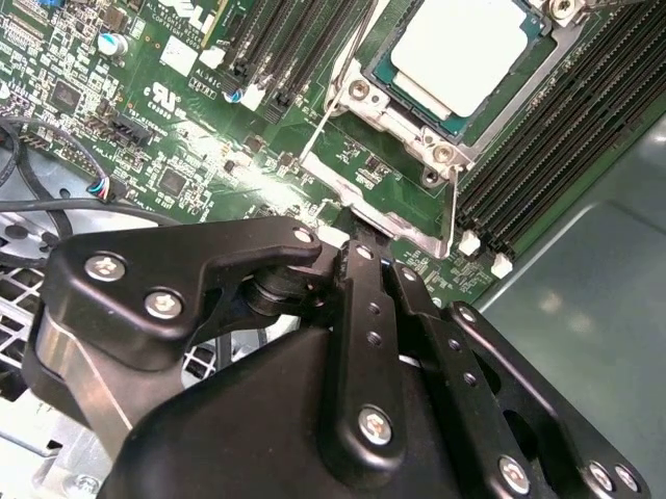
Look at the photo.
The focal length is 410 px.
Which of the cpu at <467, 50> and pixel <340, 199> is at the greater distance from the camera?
pixel <340, 199>

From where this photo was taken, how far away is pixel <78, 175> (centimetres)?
~21.7 cm

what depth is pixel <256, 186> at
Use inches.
~8.0 in

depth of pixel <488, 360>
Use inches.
~4.4 in

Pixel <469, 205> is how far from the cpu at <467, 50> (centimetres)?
~6.9 cm

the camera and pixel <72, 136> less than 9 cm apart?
no

